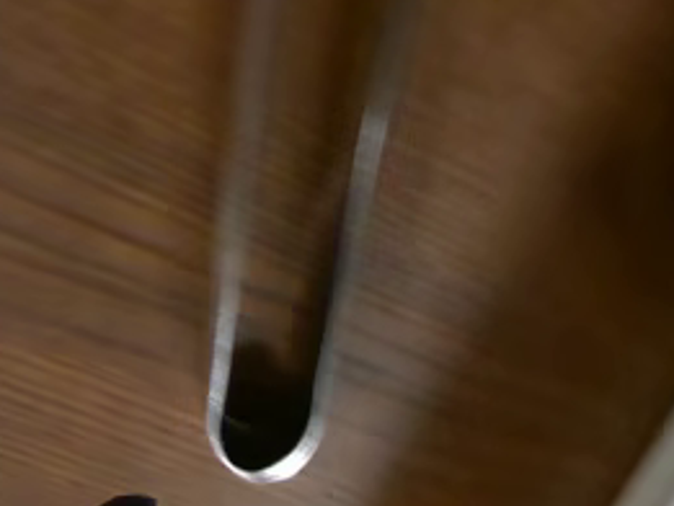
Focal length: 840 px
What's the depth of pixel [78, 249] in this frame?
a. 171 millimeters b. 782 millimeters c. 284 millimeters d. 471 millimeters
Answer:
a
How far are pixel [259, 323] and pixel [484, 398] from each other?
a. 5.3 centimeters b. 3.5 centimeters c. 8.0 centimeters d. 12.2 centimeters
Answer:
a
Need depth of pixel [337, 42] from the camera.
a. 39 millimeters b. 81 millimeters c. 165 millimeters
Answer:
c
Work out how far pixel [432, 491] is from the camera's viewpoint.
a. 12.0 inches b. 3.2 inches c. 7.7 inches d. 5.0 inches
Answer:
c
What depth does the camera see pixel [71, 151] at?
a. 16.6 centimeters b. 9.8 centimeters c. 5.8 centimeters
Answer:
a
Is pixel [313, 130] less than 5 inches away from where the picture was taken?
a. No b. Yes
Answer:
a
